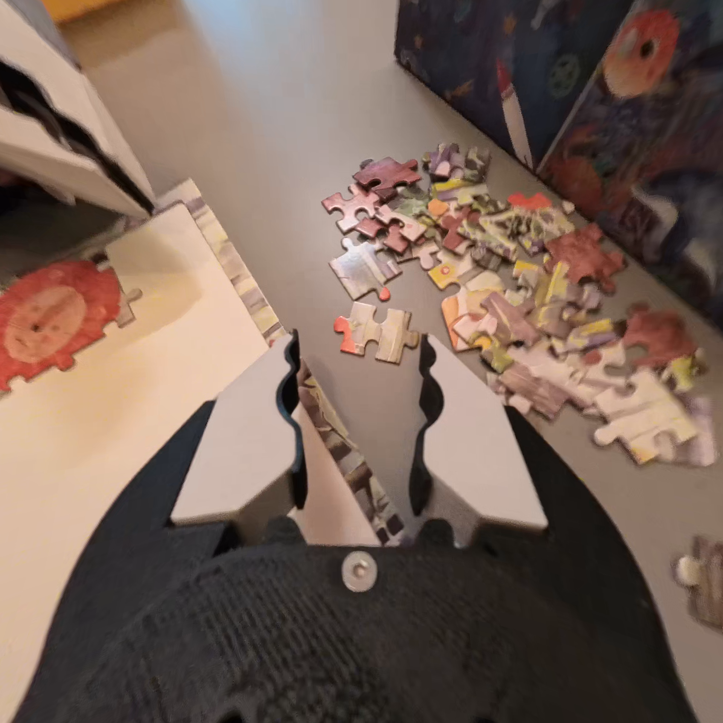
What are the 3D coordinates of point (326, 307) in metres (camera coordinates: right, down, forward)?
(-0.020, -0.032, 0.178)

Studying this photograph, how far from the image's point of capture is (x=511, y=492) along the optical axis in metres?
0.07

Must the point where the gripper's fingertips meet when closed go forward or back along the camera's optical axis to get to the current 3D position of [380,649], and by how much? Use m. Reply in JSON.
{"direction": "back", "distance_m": 0.111}

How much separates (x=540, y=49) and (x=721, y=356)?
178 mm

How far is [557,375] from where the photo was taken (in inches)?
5.96

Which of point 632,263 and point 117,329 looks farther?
point 117,329

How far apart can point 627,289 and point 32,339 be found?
1.152ft

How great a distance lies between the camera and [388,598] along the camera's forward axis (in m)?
0.05

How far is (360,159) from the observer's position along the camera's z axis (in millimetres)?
208

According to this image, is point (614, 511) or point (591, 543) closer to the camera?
point (591, 543)

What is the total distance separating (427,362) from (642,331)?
120 mm

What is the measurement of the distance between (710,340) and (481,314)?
0.11 meters

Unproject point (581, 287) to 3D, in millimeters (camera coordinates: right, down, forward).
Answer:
(115, -39, 159)

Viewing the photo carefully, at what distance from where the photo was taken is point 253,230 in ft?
0.65

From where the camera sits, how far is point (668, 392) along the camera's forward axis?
145 mm

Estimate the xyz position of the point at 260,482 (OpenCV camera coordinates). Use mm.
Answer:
(-23, 27, 68)

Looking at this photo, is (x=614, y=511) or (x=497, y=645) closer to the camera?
(x=497, y=645)

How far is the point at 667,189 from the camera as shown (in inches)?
5.56

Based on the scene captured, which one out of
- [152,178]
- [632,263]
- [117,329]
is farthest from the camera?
[152,178]

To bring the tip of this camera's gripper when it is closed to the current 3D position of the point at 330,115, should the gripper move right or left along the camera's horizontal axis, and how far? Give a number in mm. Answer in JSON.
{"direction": "left", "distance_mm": 23}

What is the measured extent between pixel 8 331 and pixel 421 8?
335 millimetres

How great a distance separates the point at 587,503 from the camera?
6.4 cm

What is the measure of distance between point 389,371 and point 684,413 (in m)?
0.14

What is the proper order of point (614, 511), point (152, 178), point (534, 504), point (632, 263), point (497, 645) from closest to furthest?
point (497, 645) → point (534, 504) → point (614, 511) → point (632, 263) → point (152, 178)

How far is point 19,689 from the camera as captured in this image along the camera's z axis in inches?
5.32

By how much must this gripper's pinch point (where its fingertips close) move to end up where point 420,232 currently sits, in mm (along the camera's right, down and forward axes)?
(34, -61, 25)

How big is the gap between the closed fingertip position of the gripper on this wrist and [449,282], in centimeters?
6.3
